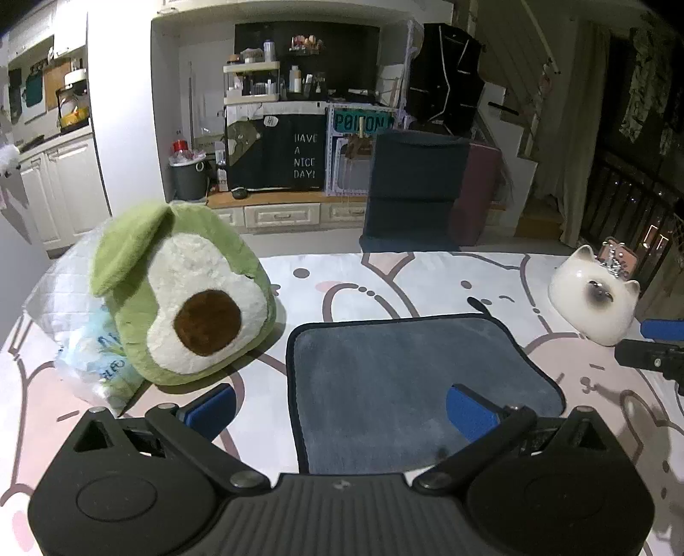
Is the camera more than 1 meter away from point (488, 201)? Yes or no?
Yes
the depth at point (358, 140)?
Along the camera's viewing axis, point (358, 140) is 171.4 centimeters out.
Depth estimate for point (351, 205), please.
In camera coordinates, point (351, 205) has a depth of 199.7 centimeters.
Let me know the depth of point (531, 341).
From the viewpoint of this photo, point (531, 341) is 40.3 centimeters away.
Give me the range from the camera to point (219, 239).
In this image, the depth of point (219, 239) is roughly 30.4 centimeters.
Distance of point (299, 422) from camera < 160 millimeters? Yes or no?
No
